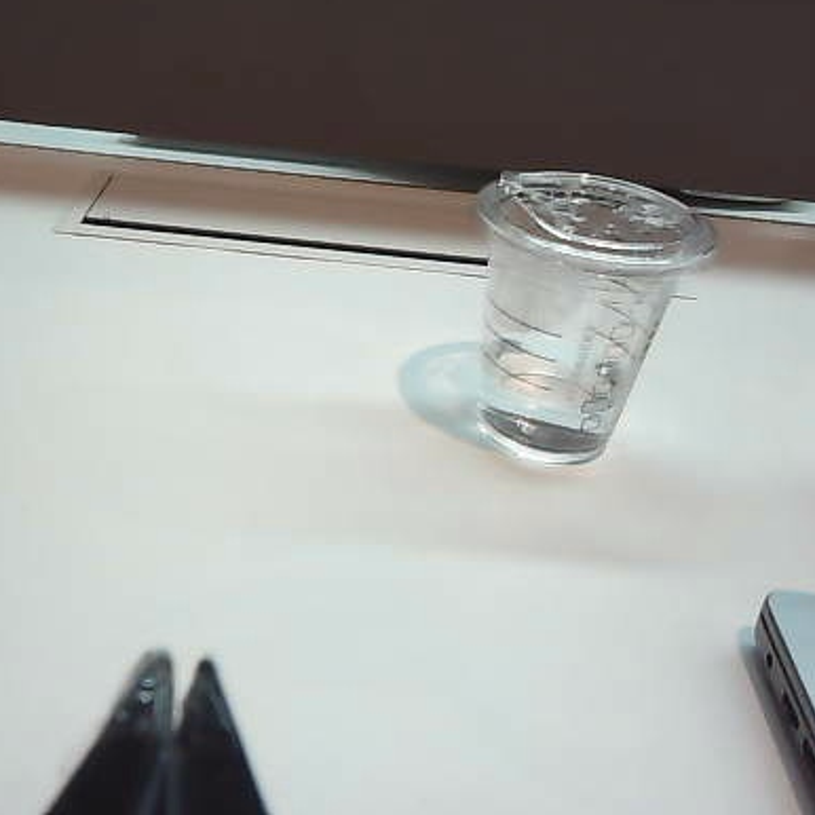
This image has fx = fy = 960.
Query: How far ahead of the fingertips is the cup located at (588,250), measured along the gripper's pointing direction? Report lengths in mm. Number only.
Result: 271
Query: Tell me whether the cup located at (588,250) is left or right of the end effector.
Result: right
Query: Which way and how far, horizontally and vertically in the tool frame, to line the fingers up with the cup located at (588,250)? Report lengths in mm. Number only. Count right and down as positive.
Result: (127, 79)
